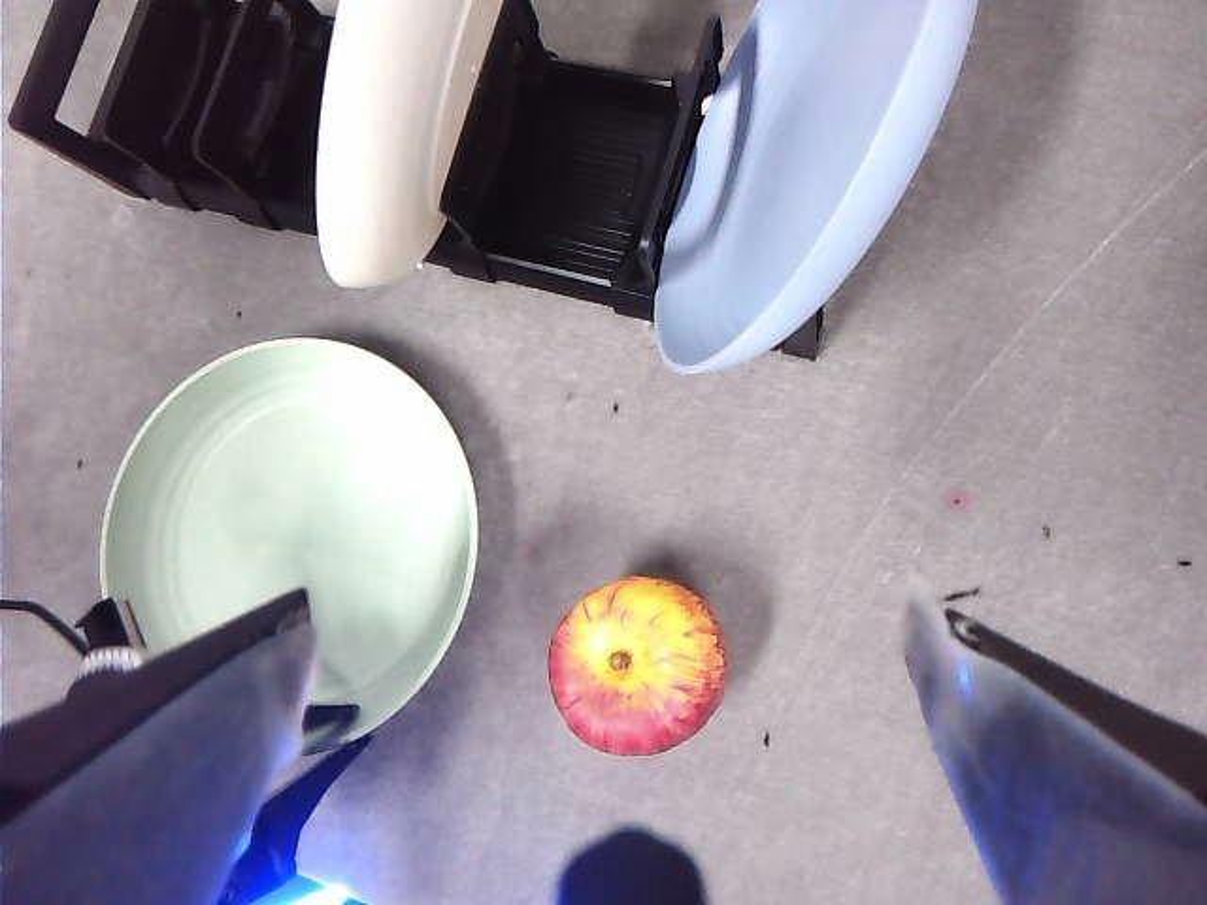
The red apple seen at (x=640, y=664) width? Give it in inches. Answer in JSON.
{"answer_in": 2.7}
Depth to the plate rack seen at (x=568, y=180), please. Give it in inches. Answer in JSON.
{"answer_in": 16.6}
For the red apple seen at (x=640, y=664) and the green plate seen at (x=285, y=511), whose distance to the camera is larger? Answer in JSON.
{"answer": "green plate"}
